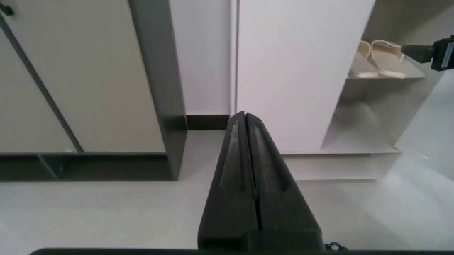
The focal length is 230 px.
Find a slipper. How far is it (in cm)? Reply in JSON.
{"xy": [386, 56], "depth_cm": 58.2}
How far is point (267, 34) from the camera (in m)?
0.42
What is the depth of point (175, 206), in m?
0.65
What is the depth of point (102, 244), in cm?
57.5
